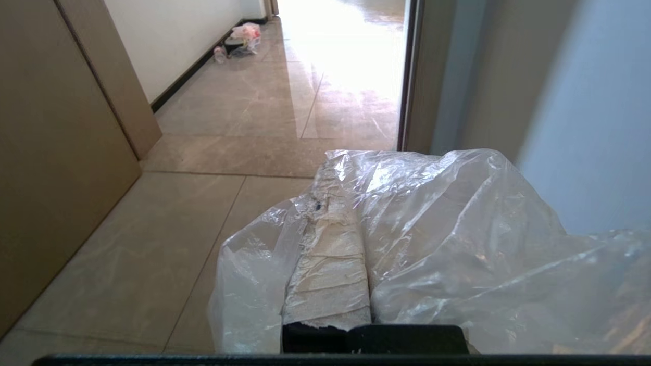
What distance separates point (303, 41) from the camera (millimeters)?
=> around 2266 mm
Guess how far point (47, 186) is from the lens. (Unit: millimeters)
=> around 880 mm
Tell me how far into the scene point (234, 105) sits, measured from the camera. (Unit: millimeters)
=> around 1628 mm
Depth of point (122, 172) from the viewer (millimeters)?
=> around 1144 mm
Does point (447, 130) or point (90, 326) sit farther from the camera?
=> point (447, 130)
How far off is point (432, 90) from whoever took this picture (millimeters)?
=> around 920 mm
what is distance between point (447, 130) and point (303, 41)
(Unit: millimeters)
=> around 1585 mm
